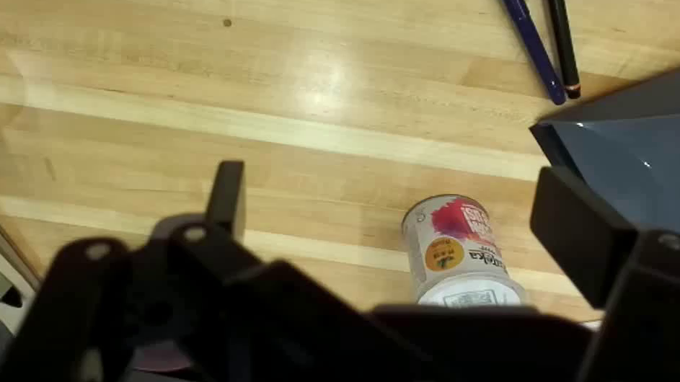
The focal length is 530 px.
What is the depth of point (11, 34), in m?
0.385
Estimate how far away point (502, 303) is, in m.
0.387
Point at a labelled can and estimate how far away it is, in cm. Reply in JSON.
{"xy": [462, 278], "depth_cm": 37.9}
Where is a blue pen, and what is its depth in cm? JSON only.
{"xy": [513, 1], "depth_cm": 34.3}
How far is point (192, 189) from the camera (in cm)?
46.3
